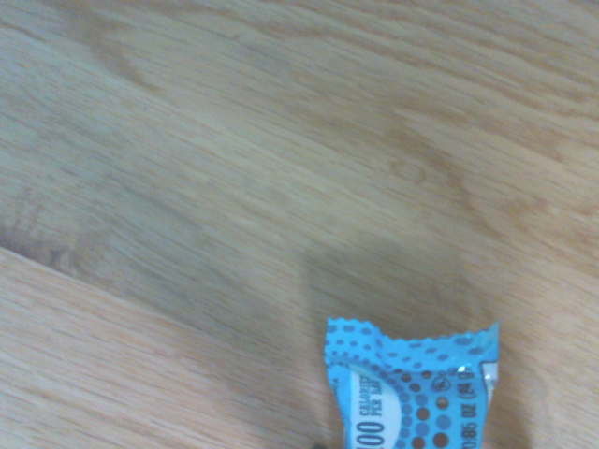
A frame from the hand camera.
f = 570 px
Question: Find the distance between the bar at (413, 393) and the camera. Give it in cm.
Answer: 12.6

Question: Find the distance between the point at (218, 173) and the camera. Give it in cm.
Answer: 13.9

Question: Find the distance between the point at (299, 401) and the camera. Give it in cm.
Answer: 14.1

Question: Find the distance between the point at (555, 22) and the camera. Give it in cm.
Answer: 13.8

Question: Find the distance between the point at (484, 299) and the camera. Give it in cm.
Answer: 14.0

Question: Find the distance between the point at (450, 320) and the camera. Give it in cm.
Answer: 14.0

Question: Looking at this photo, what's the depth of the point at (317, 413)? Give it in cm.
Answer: 14.1

